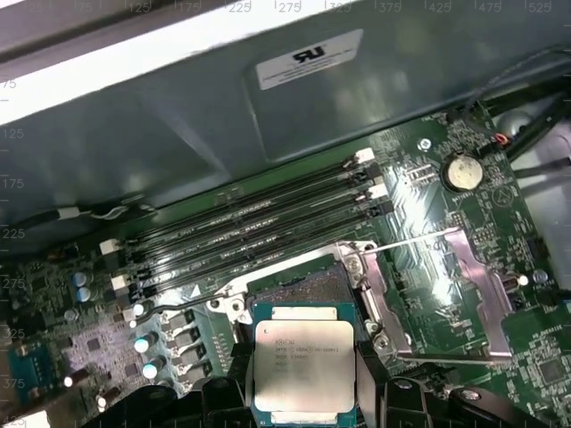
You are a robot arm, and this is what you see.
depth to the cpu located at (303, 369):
15.0 cm
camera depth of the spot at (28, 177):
11.5 cm
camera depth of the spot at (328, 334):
15.2 cm
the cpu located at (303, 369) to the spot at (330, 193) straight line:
9.6 cm
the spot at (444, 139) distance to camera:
20.8 cm
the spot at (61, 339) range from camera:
20.3 cm
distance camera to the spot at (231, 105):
11.0 cm
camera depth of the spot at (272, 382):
15.0 cm
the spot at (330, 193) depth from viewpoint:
20.3 cm
